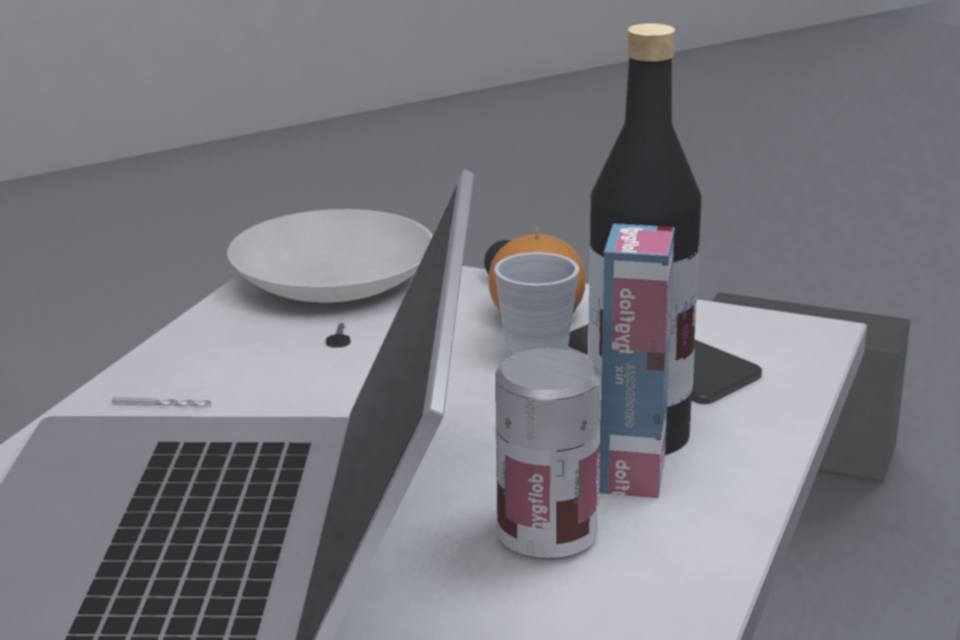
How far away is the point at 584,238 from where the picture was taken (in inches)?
136.29

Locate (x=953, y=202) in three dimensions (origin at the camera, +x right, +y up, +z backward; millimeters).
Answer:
(1159, 288, -3638)

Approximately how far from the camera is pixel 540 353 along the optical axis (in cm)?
94.4

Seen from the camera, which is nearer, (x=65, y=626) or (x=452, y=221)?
(x=65, y=626)

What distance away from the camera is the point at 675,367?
104.0 cm

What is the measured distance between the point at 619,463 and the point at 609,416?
0.119 ft

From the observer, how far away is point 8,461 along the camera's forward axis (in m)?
1.074

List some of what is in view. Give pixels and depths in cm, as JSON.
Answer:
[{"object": "cup", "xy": [536, 304], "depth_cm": 114.9}, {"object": "can", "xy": [547, 452], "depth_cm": 91.2}]

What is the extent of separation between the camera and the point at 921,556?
88.94 inches

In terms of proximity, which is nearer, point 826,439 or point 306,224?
point 826,439

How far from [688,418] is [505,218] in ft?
8.317

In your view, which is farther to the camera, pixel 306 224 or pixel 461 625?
pixel 306 224

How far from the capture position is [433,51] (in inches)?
175.79

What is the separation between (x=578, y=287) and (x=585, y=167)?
271.5cm

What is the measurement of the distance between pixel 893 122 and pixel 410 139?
137.5 cm

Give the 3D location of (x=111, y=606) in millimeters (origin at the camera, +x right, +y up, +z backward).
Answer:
(-221, -172, -891)

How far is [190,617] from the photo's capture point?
2.881ft

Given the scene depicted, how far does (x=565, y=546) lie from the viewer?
943 millimetres
